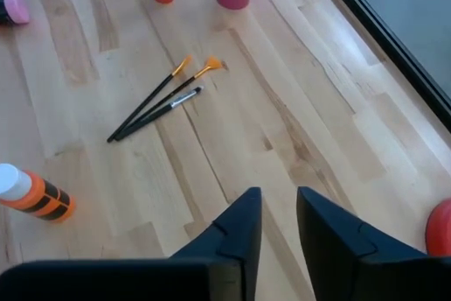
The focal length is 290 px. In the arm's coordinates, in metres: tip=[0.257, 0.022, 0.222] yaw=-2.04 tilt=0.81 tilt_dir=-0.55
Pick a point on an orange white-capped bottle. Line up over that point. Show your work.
Orange white-capped bottle: at (21, 190)
Where the gripper would land: (251, 259)
Offset right in the image ≈ -0.201 m
Offset up in the image ≈ 0.044 m
Image right, in the arm's axes = (cos(yaw), sin(yaw)) = (cos(-2.04), sin(-2.04)) = (-0.452, -0.892)
Image up, in the arm's axes = (-sin(yaw), cos(yaw)) = (0.892, -0.452)
Move = offset right × image right + offset up × image up = -0.201 × (-0.452, -0.892) + 0.044 × (0.892, -0.452) = (0.130, 0.159) m
Target = tip + move = (0.257, 0.022) + (0.130, 0.159) = (0.387, 0.181) m
Length of the move = √(0.130² + 0.159²) = 0.205 m
Lined up before moving (within 0.02 m)? 0.205 ≥ 0.02, so no
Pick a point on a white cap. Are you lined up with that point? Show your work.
White cap: at (6, 182)
Where the gripper would land: (251, 259)
Offset right in the image ≈ -0.206 m
Offset up in the image ≈ 0.047 m
Image right, in the arm's axes = (cos(yaw), sin(yaw)) = (cos(-2.04), sin(-2.04)) = (-0.452, -0.892)
Image up, in the arm's axes = (-sin(yaw), cos(yaw)) = (0.892, -0.452)
Move = offset right × image right + offset up × image up = -0.206 × (-0.452, -0.892) + 0.047 × (0.892, -0.452) = (0.135, 0.163) m
Target = tip + move = (0.257, 0.022) + (0.135, 0.163) = (0.392, 0.185) m
Length of the move = √(0.135² + 0.163²) = 0.212 m
Lined up (within 0.02 m)? 0.212 ≥ 0.02, so no
